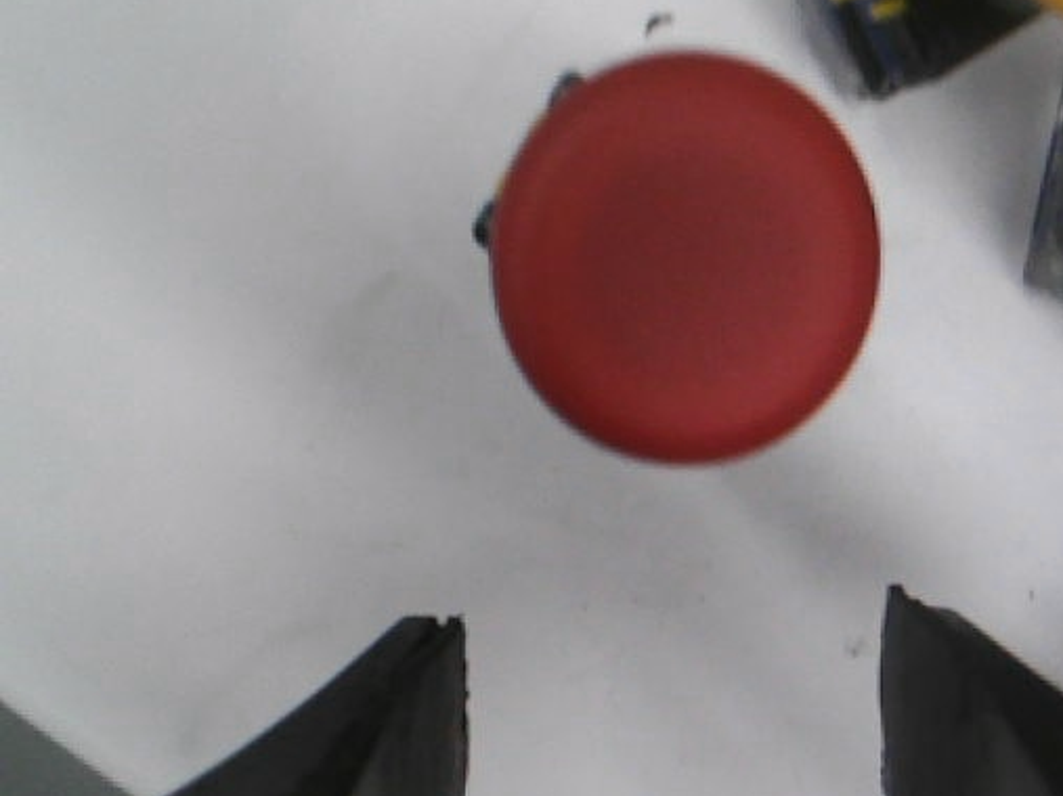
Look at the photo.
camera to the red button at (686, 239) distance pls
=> 0.097 m
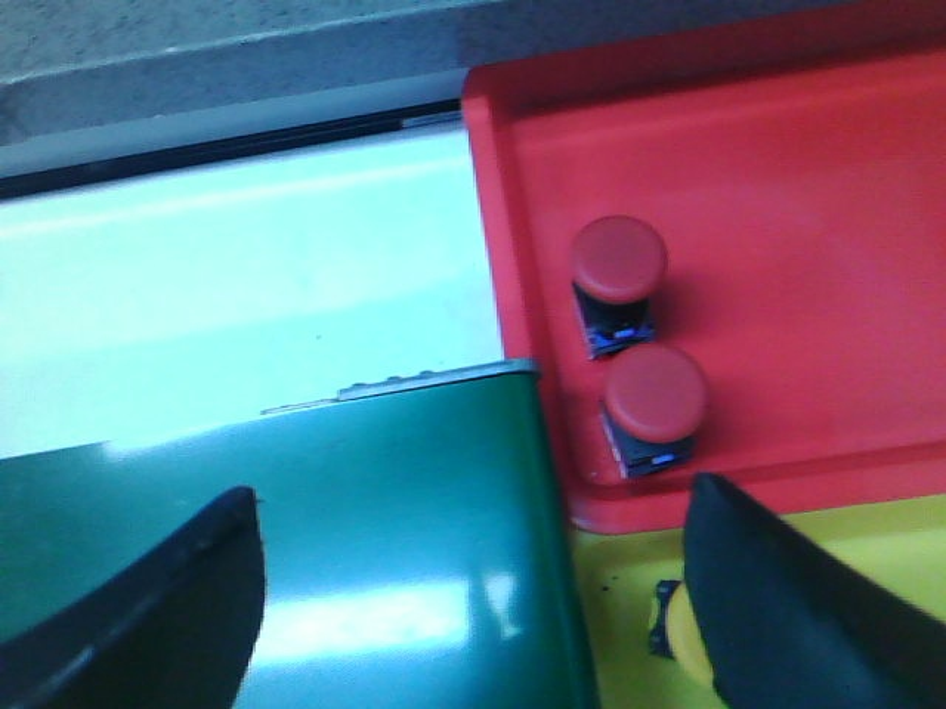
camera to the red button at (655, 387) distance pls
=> 0.264 m
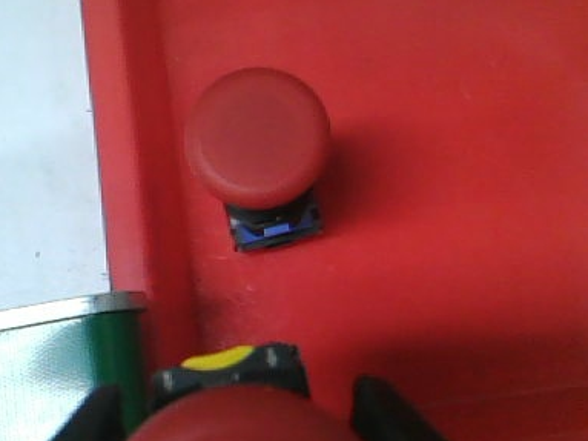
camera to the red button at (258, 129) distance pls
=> 0.197 m
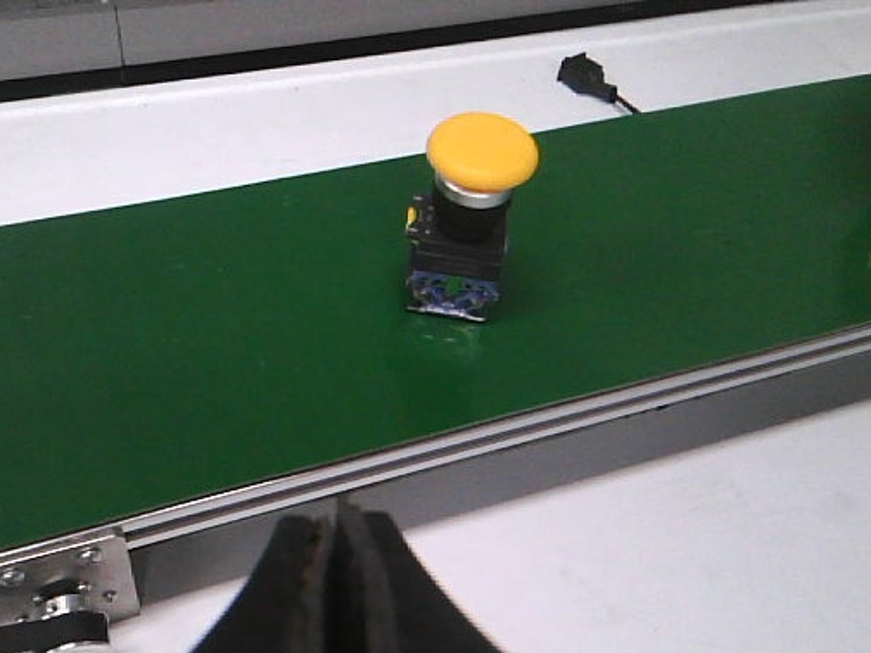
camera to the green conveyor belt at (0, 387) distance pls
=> 0.310 m
